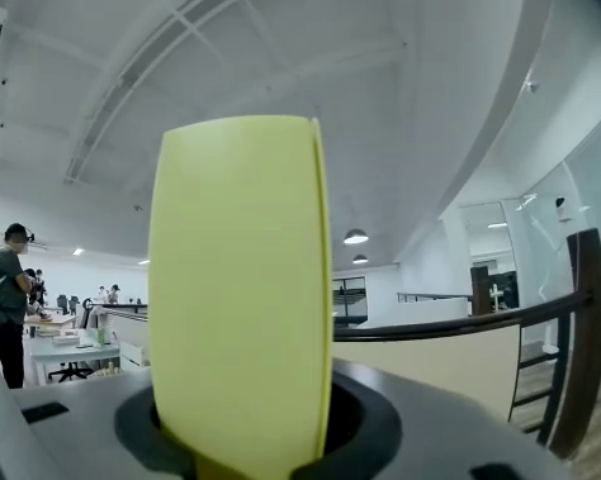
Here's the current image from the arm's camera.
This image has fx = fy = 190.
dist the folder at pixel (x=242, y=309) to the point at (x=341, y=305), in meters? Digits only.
7.271
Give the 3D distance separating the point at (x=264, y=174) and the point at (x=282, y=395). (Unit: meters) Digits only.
0.088
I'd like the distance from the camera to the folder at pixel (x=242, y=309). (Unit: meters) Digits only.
0.063
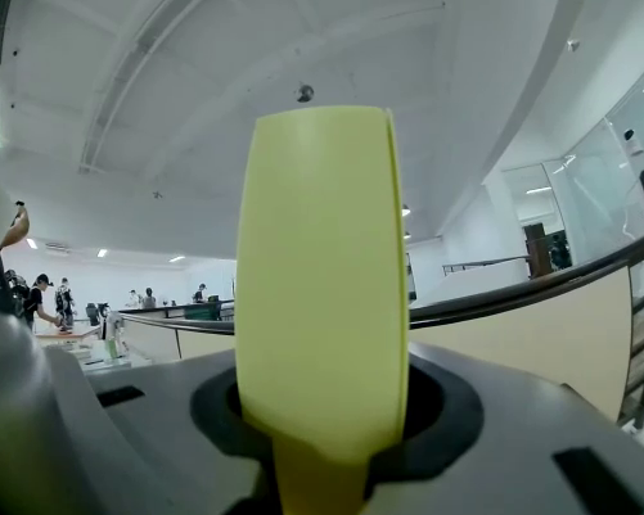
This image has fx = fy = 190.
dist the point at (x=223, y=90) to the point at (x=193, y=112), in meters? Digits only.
0.547
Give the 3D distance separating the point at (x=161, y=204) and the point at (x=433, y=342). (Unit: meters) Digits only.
4.873
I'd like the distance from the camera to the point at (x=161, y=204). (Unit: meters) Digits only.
3.394
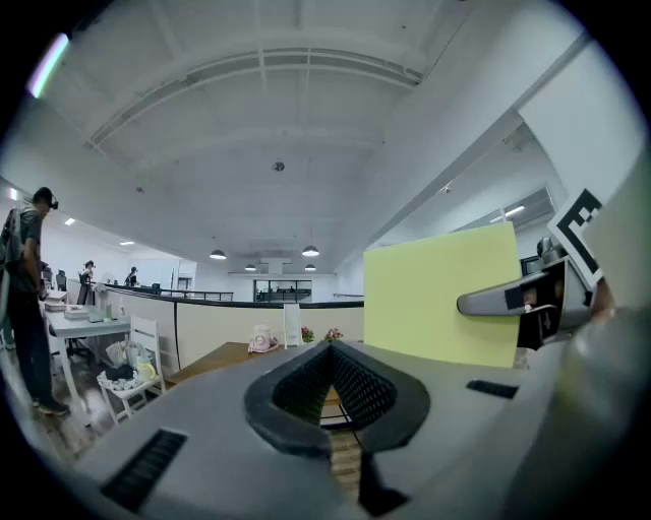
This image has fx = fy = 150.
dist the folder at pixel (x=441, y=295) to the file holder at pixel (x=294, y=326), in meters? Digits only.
0.754
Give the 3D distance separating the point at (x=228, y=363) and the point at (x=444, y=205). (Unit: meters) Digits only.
3.996
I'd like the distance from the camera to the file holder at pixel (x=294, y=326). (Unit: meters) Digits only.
0.778
